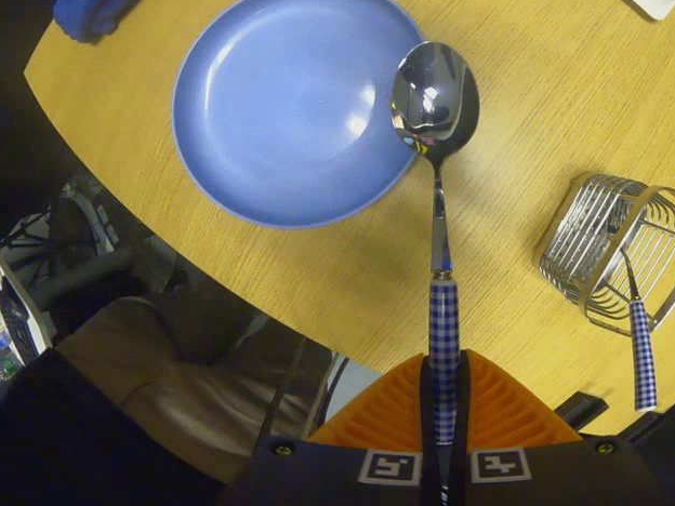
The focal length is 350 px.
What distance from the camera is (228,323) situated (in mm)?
530

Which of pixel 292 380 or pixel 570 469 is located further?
pixel 292 380

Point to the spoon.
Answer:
(436, 105)

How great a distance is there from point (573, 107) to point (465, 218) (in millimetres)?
138

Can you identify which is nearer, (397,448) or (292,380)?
(397,448)

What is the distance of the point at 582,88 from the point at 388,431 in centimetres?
29.3

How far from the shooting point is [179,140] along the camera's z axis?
25.1cm

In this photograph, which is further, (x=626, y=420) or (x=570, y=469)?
(x=626, y=420)

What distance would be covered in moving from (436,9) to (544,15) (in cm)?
9.0

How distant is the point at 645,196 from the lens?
13.9cm

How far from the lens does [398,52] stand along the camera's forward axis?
0.703 ft

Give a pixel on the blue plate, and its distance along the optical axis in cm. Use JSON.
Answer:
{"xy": [285, 102], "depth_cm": 25.0}

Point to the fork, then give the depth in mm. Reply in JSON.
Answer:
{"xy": [640, 350], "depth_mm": 149}

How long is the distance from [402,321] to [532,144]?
203 mm

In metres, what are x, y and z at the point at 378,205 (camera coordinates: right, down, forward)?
(0.031, -0.041, 0.269)

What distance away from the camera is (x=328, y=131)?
25.2 centimetres

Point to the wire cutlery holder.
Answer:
[630, 240]

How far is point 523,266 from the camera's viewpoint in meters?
0.268

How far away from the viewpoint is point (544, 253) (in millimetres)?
237

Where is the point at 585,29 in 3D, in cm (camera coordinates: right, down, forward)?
(18.5, -21.0, 17.8)

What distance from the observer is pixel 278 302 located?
320 millimetres
